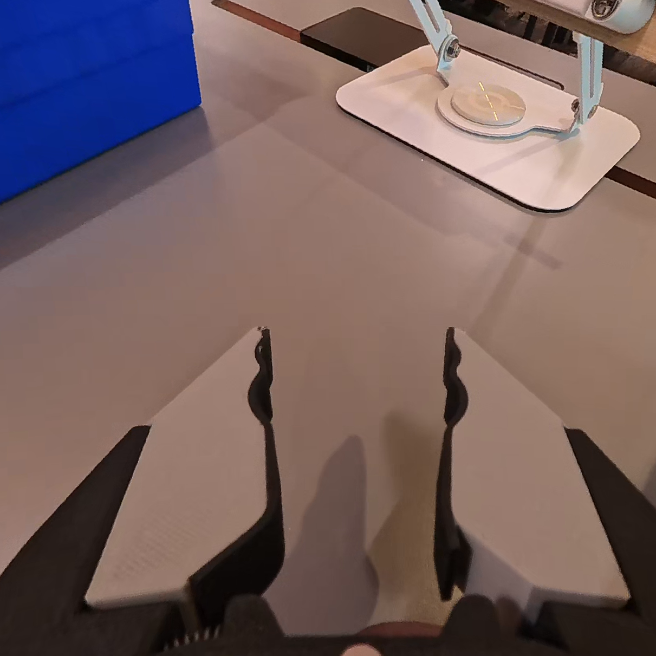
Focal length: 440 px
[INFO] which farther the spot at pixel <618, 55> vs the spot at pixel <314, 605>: spot at pixel <618, 55>
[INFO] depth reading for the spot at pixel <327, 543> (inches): 7
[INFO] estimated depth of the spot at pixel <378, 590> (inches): 6
